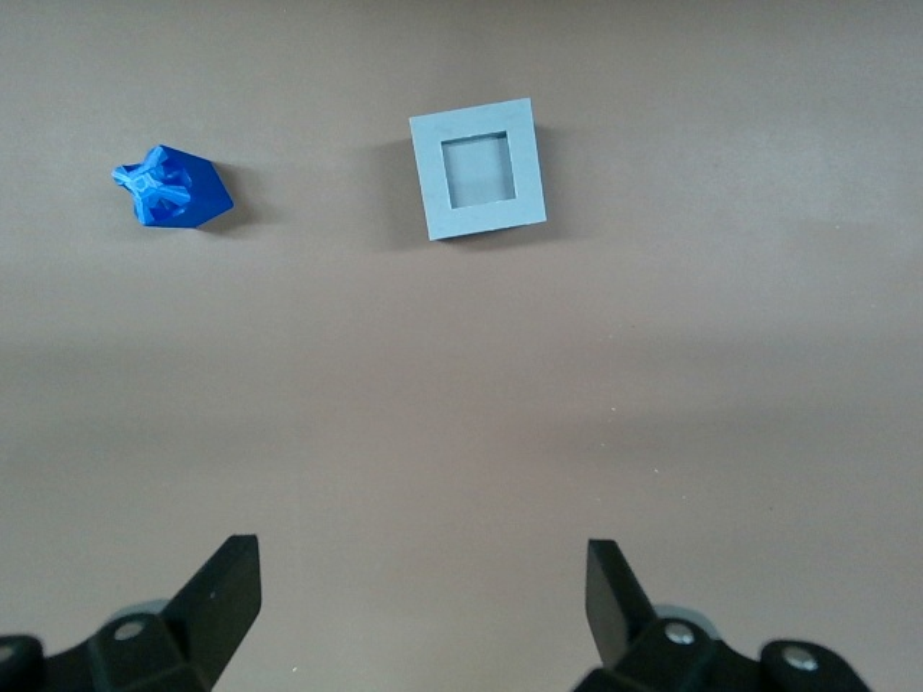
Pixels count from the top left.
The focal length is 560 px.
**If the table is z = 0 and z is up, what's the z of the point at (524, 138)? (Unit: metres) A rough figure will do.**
Its height is 0.08 m.

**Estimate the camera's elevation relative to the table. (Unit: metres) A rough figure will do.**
The camera is at 0.51 m.

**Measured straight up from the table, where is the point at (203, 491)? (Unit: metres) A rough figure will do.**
Its height is 0.00 m.

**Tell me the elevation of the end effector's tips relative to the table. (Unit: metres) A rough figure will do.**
The tips are 0.36 m up.

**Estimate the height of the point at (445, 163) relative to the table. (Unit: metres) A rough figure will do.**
It's 0.07 m up.

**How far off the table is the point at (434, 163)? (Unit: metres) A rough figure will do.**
It's 0.08 m up.

